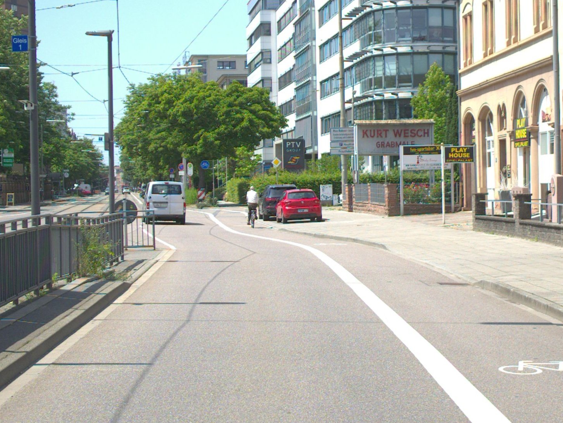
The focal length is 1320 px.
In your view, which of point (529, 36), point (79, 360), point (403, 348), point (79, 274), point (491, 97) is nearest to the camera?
point (79, 360)

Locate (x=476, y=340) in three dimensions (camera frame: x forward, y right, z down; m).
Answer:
(12.96, 1.91, 1.25)

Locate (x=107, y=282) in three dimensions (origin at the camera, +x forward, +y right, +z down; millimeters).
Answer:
(18367, -2415, 976)

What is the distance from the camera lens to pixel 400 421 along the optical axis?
8.48 meters

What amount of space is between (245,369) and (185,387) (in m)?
1.19

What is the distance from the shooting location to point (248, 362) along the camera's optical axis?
36.8ft

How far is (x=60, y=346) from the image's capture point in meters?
12.0

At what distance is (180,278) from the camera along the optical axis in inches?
830

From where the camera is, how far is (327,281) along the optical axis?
67.6ft

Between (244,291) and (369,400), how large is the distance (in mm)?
9231

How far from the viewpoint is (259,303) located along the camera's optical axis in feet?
55.1

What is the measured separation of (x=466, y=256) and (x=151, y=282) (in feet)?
28.7

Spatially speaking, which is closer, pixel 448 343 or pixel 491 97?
pixel 448 343

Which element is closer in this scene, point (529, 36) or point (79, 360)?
point (79, 360)

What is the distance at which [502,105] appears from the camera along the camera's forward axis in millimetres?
48583

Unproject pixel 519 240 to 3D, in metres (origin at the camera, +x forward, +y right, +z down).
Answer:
(30.42, 5.47, 0.67)

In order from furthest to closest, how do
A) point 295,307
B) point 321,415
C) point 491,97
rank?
point 491,97, point 295,307, point 321,415

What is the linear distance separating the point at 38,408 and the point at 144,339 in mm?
3860

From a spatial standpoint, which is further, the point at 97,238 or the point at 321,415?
the point at 97,238

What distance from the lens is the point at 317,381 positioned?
1017 cm

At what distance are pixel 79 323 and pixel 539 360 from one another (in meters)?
4.70

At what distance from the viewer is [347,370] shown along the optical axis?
35.5 ft

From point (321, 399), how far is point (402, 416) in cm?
88
